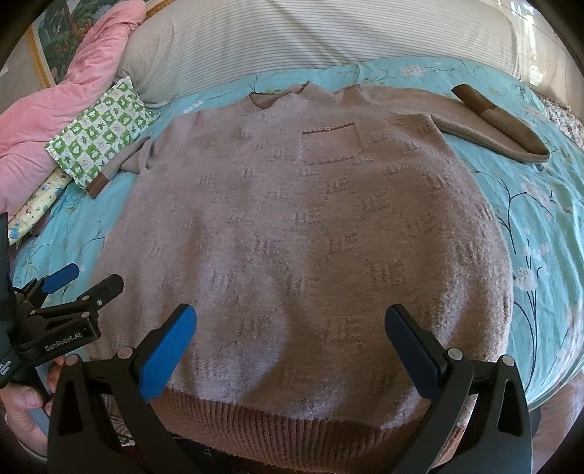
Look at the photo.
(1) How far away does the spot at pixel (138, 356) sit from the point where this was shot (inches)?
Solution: 2.4 inches
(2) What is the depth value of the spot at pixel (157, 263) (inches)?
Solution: 9.4 inches
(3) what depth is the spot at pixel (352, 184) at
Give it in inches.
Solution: 9.1 inches
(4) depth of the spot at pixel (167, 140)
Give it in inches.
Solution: 17.2 inches
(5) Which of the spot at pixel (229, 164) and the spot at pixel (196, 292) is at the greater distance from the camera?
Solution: the spot at pixel (229, 164)
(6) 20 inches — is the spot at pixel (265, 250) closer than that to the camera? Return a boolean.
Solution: true
